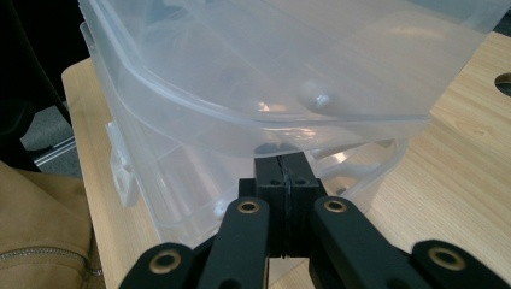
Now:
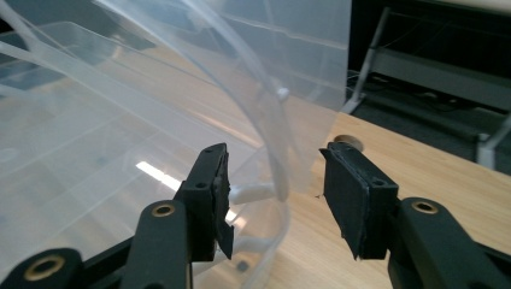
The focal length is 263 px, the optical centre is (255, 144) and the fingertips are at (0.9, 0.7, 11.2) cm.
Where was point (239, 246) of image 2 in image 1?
[339, 170]
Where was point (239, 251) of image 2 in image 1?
[337, 175]
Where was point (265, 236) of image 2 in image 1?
[368, 164]
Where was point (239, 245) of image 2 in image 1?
[340, 169]
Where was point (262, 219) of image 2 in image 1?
[368, 151]
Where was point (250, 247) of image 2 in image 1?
[349, 173]
